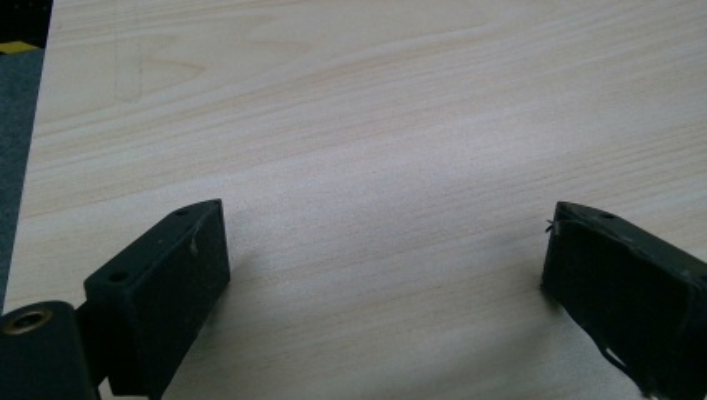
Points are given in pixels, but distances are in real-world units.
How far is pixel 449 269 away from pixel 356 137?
53mm

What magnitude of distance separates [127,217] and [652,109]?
0.590 feet

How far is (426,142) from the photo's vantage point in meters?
0.122

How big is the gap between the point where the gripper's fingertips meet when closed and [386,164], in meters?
0.020

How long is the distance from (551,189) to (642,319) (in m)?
0.055

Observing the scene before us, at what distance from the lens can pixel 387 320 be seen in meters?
0.096

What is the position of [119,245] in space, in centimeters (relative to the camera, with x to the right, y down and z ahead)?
(-6.9, 1.3, 10.6)

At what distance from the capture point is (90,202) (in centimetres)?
11.3

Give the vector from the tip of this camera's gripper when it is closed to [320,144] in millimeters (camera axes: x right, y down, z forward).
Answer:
(-21, -26, 9)

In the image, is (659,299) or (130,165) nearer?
(659,299)

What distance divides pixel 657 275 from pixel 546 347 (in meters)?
0.040

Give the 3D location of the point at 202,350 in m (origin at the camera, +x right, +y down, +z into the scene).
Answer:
(-0.039, 0.039, 0.093)

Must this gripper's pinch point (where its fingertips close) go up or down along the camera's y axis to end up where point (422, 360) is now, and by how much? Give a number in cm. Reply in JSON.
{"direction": "down", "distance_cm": 3.3}

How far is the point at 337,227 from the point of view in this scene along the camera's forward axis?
4.26 inches

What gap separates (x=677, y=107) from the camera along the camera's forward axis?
127 millimetres

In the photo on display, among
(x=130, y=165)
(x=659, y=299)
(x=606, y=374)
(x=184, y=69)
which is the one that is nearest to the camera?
(x=659, y=299)

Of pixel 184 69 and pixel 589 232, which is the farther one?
pixel 184 69

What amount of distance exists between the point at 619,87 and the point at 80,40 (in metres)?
0.211

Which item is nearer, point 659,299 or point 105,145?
point 659,299

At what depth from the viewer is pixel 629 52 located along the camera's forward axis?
0.140 m

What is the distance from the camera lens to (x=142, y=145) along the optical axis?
12.2 cm

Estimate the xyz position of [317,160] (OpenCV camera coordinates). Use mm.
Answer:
(-12, -13, 119)

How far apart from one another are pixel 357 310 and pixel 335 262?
0.015 meters

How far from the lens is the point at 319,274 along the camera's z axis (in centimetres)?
10.2

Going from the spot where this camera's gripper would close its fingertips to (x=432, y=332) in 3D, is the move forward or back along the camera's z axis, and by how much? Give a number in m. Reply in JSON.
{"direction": "back", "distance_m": 0.019}

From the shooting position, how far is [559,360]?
91 mm

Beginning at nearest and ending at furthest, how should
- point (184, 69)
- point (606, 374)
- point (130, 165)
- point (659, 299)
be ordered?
point (659, 299) → point (606, 374) → point (130, 165) → point (184, 69)
